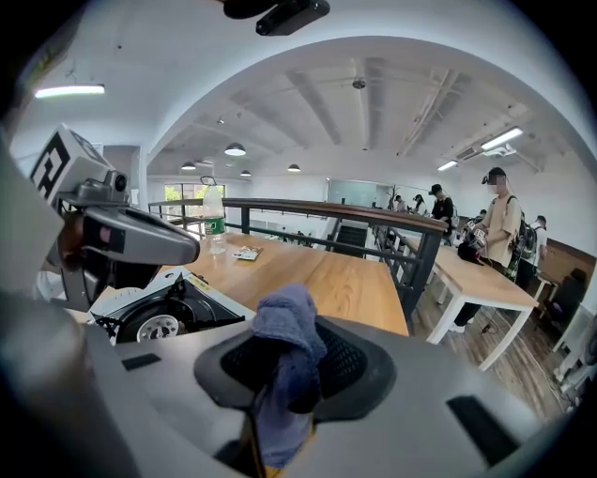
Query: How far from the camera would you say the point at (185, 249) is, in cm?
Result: roughly 10.4 cm
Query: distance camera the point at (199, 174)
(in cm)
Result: roughly 452.2 cm
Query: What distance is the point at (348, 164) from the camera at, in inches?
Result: roughly 195.0 in
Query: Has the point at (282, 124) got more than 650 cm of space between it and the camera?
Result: no
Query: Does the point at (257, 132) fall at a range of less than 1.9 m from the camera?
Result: no
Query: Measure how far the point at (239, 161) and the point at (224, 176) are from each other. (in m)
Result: roughly 0.934 m
